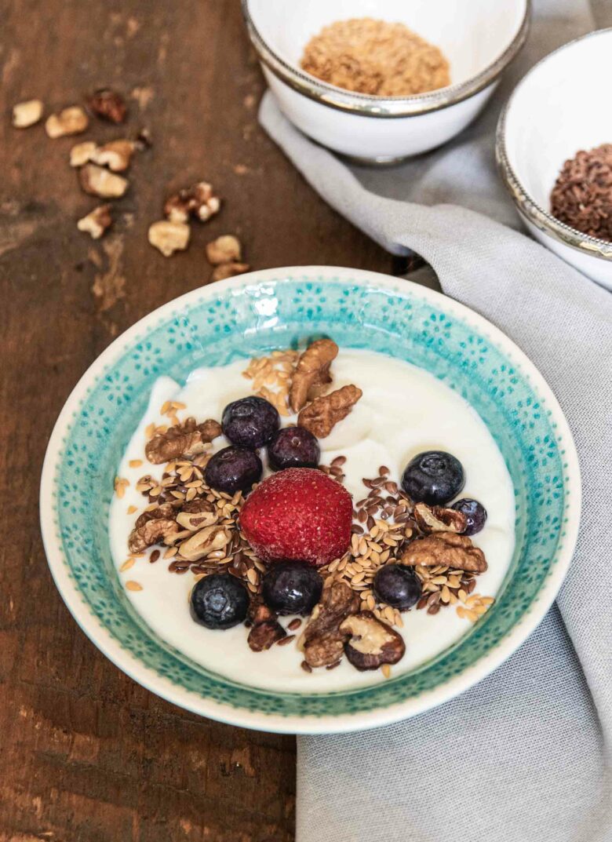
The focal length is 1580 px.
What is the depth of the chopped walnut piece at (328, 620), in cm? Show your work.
Endpoints: (347, 584), (304, 669)
Real size: about 2.6 cm
Size in the image = sqrt((347 - 304)^2 + (669 - 584)^2) = 95 px
Depth = focal length * real size / size in the image = 1580 * 2.6 / 95 = 43.2 cm
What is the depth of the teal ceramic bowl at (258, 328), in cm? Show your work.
Endpoints: (40, 500), (580, 500)
Real size: about 15.9 cm
Size in the image = 580 - 40 = 540 px
Depth = focal length * real size / size in the image = 1580 * 15.9 / 540 = 46.5 cm
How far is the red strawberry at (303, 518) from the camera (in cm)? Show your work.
Endpoints: (239, 517), (352, 517)
Real size: about 3.2 cm
Size in the image = 352 - 239 = 113 px
Depth = focal length * real size / size in the image = 1580 * 3.2 / 113 = 44.7 cm
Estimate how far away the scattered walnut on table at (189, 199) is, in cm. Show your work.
Endpoints: (164, 205), (221, 205)
Real size: about 2.0 cm
Size in the image = 221 - 164 = 57 px
Depth = focal length * real size / size in the image = 1580 * 2.0 / 57 = 55.4 cm
